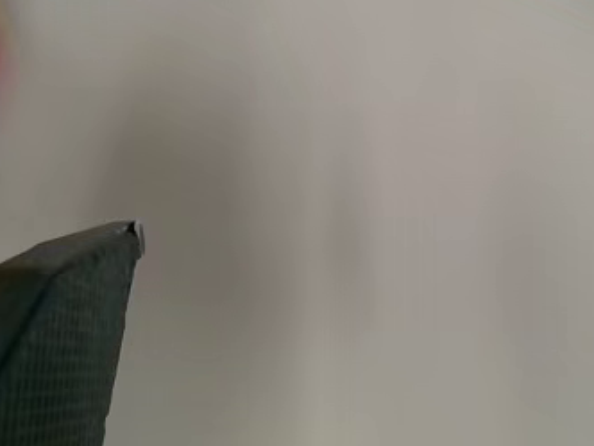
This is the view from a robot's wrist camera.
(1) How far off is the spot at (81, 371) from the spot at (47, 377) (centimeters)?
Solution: Just about 1.0 cm.
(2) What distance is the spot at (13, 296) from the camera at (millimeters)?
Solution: 74 mm.
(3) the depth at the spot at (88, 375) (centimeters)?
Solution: Depth: 8.5 cm.
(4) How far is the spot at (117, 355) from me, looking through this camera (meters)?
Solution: 0.096 m.
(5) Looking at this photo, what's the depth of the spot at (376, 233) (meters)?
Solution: 0.251 m, roughly.
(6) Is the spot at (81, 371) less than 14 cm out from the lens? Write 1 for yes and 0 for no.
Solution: 1
